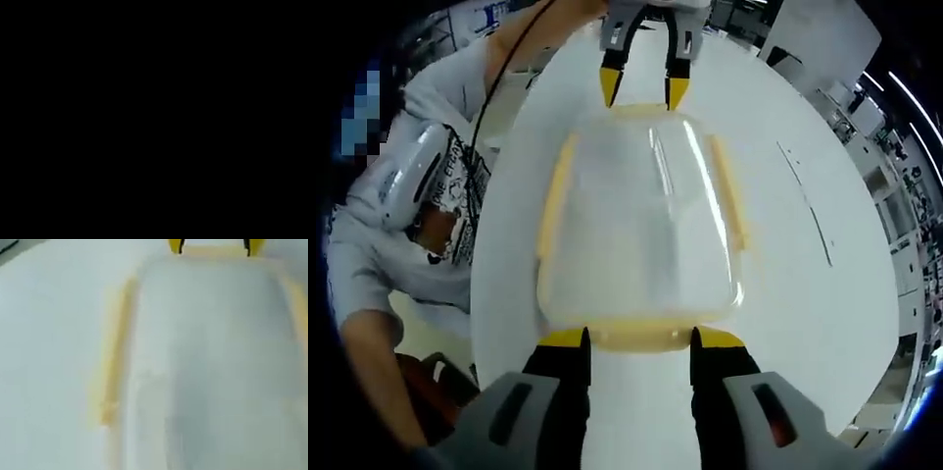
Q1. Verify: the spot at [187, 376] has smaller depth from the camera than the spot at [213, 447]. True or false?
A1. false

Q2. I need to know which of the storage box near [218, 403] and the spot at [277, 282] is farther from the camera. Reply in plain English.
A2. The farther one is the spot at [277, 282].

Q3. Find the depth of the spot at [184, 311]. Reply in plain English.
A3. Maybe 30.3 centimetres.

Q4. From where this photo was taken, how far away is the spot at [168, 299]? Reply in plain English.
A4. The camera is 32.2 centimetres from the spot at [168, 299].

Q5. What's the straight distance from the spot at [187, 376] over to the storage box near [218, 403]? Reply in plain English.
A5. roughly 4.6 centimetres

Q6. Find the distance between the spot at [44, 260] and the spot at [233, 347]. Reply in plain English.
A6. roughly 53.0 centimetres

